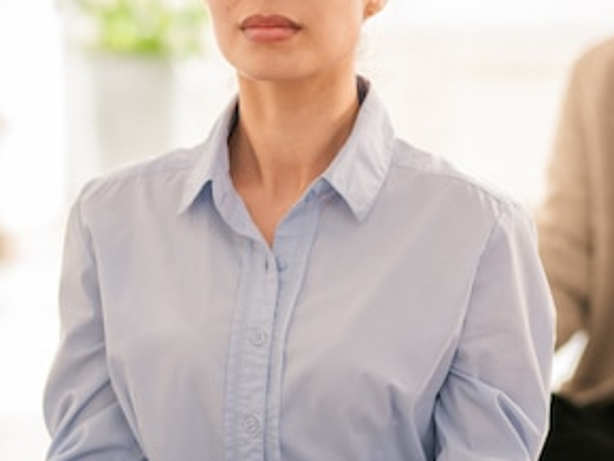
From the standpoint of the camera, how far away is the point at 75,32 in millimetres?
14142

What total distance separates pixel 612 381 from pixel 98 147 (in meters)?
7.64

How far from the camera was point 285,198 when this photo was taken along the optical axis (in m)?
3.77

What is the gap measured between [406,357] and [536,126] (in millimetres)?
11305

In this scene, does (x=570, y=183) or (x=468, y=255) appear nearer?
(x=468, y=255)

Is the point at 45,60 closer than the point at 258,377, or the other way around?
the point at 258,377

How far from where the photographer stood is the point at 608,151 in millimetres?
5871

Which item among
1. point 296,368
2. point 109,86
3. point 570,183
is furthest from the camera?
point 109,86

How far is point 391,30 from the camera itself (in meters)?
14.8

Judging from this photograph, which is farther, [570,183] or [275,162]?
[570,183]

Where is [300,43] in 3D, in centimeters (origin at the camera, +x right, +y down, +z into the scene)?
(-1, -18, 364)

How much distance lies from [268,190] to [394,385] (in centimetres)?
34

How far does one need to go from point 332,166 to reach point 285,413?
0.85 ft

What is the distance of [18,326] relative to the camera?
10.3 metres

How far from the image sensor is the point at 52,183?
13.7 m

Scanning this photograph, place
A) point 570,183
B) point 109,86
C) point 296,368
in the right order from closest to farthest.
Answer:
point 296,368 → point 570,183 → point 109,86

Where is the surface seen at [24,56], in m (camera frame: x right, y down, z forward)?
(-0.95, -0.59, 13.06)

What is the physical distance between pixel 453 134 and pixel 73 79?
1628 millimetres

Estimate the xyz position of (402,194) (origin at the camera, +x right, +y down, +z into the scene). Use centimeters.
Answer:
(9, -3, 372)

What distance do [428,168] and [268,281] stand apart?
23cm

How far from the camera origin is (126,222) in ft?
12.4

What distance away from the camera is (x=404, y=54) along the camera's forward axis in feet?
48.8

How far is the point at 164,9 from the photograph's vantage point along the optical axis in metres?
13.2
